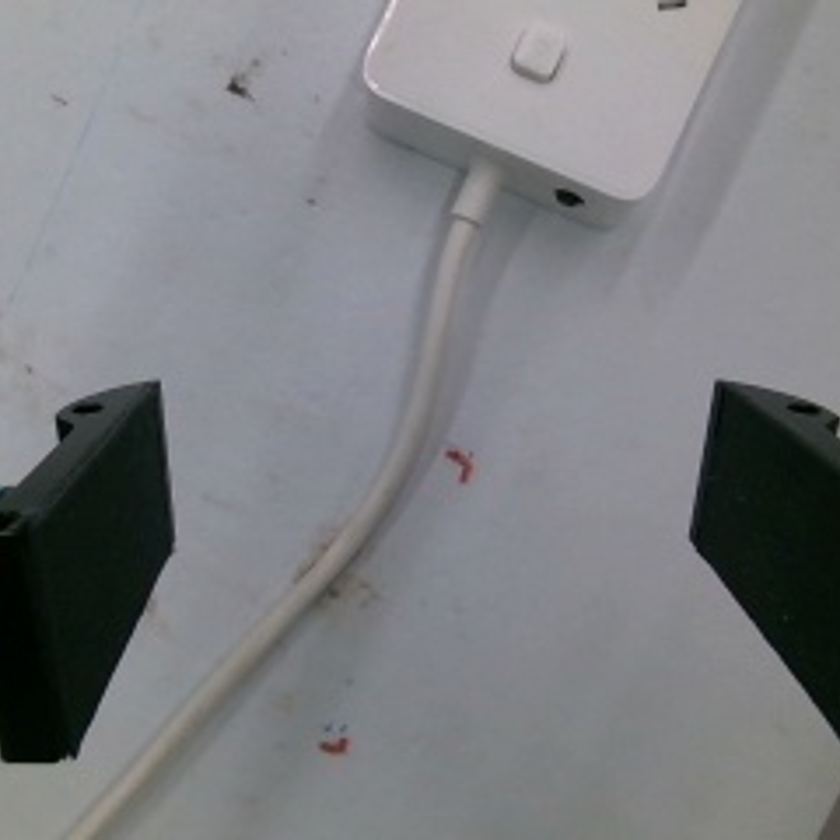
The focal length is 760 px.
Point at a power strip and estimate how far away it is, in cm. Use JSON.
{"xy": [551, 85], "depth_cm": 20.2}
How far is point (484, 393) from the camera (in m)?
0.233
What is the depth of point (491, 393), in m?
0.233
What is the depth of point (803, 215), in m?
0.226
